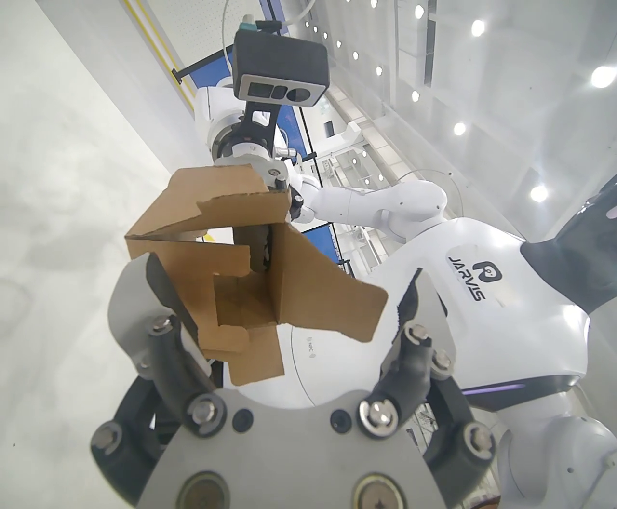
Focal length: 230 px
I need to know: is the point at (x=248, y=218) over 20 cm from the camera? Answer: nope
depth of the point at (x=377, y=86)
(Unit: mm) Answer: 5049 mm from the camera.
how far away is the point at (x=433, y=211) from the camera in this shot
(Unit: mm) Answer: 461 mm, roughly.
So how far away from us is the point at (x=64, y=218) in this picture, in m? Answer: That's 0.295 m.
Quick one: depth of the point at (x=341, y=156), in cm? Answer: I'd estimate 596.7 cm.
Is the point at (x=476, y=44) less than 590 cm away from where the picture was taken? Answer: yep
